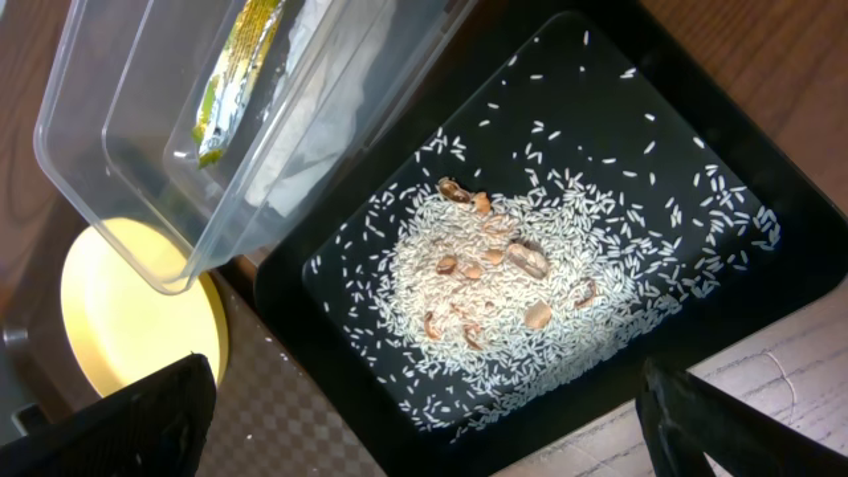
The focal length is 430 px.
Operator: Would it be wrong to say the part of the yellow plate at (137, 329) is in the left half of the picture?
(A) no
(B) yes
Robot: A
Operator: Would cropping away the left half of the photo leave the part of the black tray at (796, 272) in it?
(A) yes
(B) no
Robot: A
